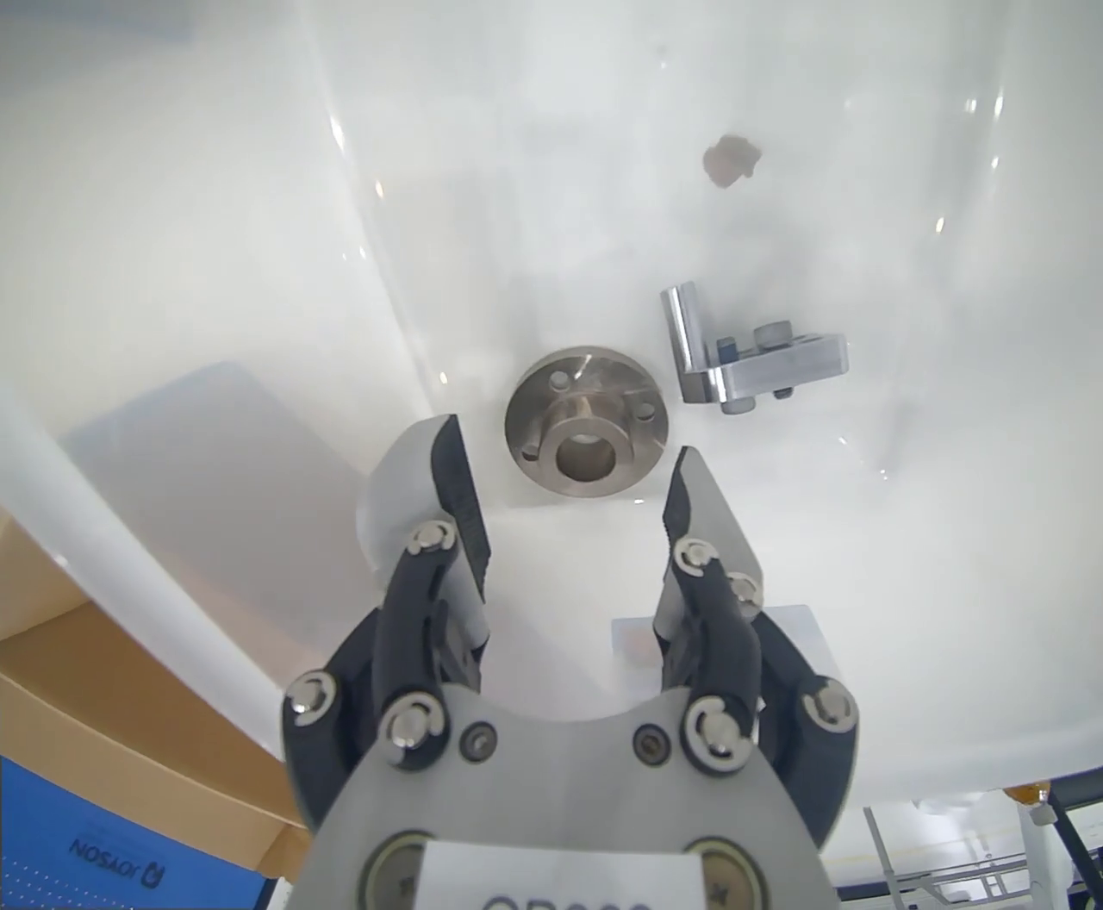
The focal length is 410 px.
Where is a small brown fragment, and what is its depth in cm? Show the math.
Pixel: (730, 158)
Opposite edges: (710, 179), (751, 143)
Size in the image = √((751 - 710)² + (179 - 143)²) = 55 px
Physical size ≈ 1.2 cm
Distance from the camera = focal length · physical size / size in the image = 410 · 1.2 / 55 = 8.9 cm
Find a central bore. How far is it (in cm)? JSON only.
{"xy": [584, 442], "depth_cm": 13.5}
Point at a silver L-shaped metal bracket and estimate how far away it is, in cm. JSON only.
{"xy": [750, 362], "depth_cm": 11.1}
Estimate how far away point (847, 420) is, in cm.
13.6
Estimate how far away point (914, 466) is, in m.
0.145
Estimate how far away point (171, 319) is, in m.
0.128
